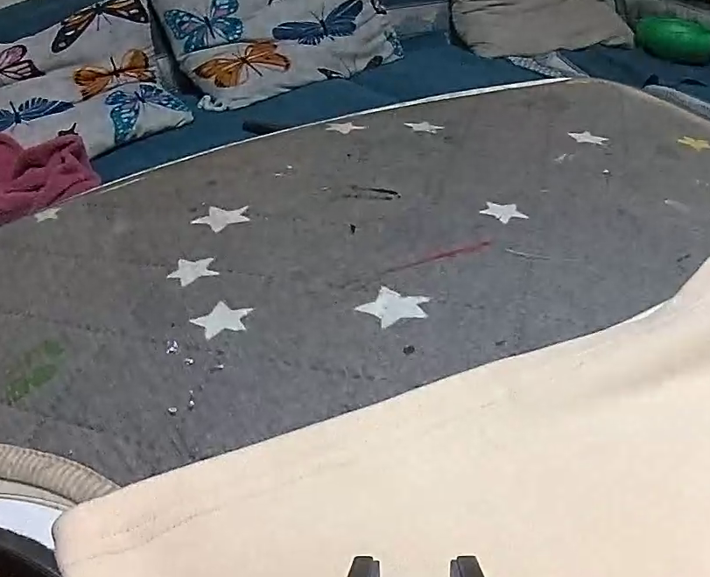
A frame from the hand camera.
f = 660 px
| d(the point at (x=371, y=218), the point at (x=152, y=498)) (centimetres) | 19.0 |
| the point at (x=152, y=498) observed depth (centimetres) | 19.0 |
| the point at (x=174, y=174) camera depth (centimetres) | 40.2 |
